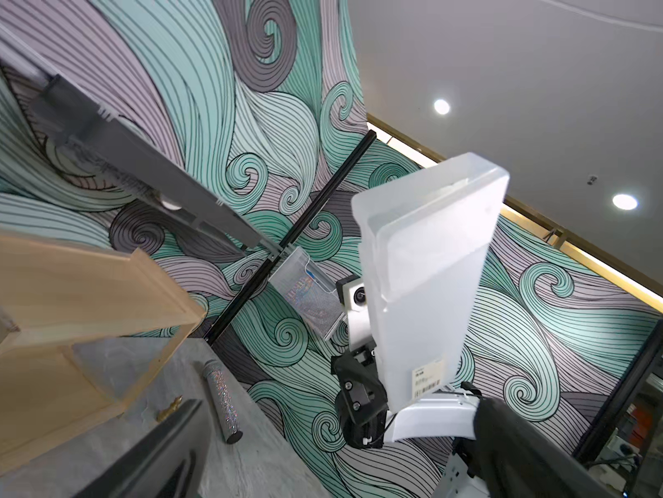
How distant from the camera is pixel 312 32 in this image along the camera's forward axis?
640 mm

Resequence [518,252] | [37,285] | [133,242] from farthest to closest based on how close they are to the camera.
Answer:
1. [518,252]
2. [133,242]
3. [37,285]

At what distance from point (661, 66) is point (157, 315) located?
77.77 inches

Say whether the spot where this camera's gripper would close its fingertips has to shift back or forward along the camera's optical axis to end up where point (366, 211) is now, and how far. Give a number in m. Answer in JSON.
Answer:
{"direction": "forward", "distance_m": 0.030}

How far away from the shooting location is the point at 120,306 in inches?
15.46

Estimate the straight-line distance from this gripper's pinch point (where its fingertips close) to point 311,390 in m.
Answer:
0.90

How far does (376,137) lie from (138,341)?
38.05 inches

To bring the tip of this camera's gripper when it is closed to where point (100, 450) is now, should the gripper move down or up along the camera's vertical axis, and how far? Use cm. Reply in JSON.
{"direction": "down", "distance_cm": 24.1}

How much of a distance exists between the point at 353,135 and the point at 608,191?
1920mm

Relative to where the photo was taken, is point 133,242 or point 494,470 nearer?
point 494,470

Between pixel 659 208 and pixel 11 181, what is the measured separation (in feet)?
9.11

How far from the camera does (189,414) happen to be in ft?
0.28

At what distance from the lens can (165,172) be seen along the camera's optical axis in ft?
1.35

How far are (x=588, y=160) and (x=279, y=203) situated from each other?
6.491 feet

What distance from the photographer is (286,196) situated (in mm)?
913

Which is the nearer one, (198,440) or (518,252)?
(198,440)

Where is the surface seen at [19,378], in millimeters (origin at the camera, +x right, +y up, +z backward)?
(-461, -179, -428)

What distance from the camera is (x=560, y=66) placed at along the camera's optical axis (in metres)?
1.37

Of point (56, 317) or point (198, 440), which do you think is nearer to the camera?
point (198, 440)

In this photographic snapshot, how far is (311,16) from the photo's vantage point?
61.8 cm

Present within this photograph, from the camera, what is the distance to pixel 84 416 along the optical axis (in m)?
0.45

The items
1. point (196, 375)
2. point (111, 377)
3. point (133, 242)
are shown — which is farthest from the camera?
point (196, 375)

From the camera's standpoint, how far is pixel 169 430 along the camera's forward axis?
79mm

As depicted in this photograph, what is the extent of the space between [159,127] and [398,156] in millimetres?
769

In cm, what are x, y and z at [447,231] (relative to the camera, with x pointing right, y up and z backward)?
(5.5, 0.7, -12.9)

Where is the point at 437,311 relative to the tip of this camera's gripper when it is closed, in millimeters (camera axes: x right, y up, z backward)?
(62, 16, -75)

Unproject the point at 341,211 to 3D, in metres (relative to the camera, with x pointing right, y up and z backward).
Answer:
(0.038, 0.128, -1.038)
